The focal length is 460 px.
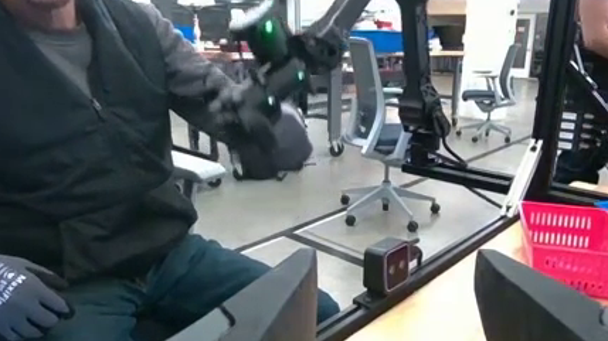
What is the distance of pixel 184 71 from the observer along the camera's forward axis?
0.861 meters

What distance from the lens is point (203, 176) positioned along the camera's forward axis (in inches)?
45.81

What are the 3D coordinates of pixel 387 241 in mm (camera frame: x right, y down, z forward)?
(87, 73, 466)

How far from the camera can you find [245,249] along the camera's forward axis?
2.547 metres

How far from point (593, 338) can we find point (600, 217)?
1.932ft

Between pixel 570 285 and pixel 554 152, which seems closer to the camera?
pixel 570 285

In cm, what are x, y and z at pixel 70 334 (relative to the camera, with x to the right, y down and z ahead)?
(-37.0, 26.4, 76.7)

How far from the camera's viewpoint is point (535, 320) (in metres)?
0.072

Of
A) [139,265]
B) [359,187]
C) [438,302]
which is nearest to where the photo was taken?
[438,302]

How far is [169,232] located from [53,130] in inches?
11.33

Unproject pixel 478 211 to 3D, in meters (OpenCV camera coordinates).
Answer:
(1.199, 0.281, 3.029)

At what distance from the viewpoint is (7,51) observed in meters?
0.723

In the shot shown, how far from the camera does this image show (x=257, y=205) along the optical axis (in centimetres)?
326.4

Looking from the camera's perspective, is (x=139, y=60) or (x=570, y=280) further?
(x=139, y=60)

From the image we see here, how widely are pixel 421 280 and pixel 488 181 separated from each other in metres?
0.388

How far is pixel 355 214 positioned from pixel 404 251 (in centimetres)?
256.6

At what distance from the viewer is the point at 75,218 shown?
32.34 inches

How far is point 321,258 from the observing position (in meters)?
2.426

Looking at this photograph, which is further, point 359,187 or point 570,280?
point 359,187

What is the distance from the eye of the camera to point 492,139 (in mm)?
4804

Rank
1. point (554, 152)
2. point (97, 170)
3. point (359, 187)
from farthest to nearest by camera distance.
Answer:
point (359, 187)
point (97, 170)
point (554, 152)

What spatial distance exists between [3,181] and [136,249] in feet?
0.775

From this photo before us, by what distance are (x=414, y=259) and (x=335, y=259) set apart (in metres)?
1.936
